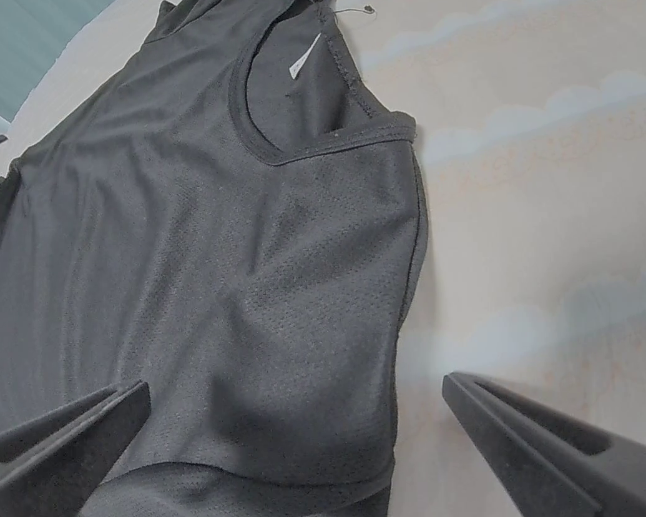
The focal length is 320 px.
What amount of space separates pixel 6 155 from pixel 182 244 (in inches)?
35.07

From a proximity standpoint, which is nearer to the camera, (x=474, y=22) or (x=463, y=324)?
(x=463, y=324)

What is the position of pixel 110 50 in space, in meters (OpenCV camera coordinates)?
(-0.391, -0.382, 0.446)

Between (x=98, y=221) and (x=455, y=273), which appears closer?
(x=455, y=273)

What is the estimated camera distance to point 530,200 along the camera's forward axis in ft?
0.34

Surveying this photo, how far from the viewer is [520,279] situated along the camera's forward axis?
0.10 m

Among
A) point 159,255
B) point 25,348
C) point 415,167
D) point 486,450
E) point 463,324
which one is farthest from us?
point 25,348

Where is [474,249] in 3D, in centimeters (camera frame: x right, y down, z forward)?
(5.2, -0.2, 10.6)

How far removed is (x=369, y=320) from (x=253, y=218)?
0.243ft

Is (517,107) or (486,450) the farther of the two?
(517,107)

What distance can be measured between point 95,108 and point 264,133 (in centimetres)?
27.9

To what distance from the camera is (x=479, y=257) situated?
4.13 inches

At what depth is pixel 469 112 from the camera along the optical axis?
0.12 meters

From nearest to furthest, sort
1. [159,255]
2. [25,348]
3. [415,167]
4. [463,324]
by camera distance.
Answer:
[463,324]
[415,167]
[159,255]
[25,348]

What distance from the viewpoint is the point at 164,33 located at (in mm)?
298

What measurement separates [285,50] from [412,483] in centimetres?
23.5

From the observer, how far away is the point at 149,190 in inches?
7.46

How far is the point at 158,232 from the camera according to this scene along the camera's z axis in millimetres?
168

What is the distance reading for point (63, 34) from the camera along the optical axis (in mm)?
1200

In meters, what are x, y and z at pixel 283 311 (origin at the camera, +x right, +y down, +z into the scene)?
(-0.013, 0.018, 0.109)

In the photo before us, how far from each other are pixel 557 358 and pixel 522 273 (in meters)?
0.03

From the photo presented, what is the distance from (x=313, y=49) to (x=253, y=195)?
93 mm

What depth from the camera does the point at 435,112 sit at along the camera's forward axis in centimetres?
13.2
